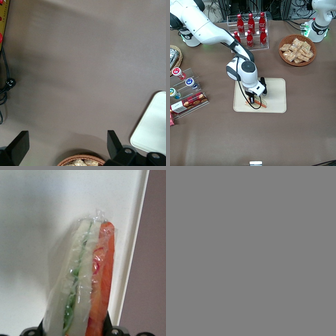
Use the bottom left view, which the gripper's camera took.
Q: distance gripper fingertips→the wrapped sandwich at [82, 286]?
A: 1.8 inches
